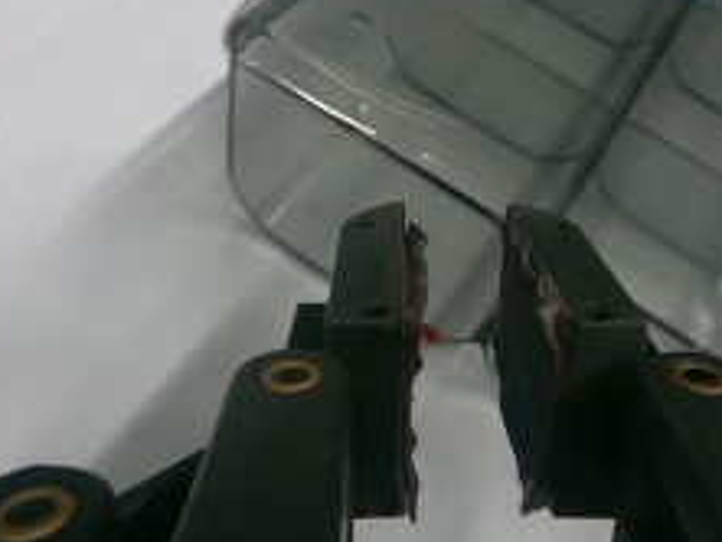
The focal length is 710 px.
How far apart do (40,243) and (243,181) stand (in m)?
0.042

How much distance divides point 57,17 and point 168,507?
0.470 ft

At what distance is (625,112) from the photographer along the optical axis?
19.2 cm

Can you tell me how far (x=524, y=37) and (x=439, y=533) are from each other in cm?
13.8

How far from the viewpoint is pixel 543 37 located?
20.2cm

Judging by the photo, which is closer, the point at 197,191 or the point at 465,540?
the point at 465,540

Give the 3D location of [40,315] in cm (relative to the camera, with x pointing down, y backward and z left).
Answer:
(0.8, -13.5, 6.0)

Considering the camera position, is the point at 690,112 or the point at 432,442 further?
the point at 690,112

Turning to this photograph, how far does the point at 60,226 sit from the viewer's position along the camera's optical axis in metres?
0.145

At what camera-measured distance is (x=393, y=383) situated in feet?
0.257

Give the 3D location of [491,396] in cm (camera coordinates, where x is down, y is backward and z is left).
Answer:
(2.5, -14.4, -2.7)

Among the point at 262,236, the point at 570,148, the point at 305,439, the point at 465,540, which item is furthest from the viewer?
the point at 570,148

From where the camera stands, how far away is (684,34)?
0.706 ft

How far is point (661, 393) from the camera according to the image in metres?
0.066

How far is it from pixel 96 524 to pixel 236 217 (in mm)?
100

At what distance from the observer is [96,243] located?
5.69 inches

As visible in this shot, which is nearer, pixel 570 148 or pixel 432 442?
pixel 432 442

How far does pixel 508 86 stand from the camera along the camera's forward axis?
18.8cm

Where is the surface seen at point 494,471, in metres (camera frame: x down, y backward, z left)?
(0.038, -0.136, -0.026)

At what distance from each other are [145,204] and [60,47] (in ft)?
0.163

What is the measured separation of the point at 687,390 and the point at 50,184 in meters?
0.130

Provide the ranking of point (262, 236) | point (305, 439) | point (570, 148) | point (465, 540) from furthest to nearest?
point (570, 148)
point (262, 236)
point (465, 540)
point (305, 439)

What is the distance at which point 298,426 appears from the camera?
0.067 meters
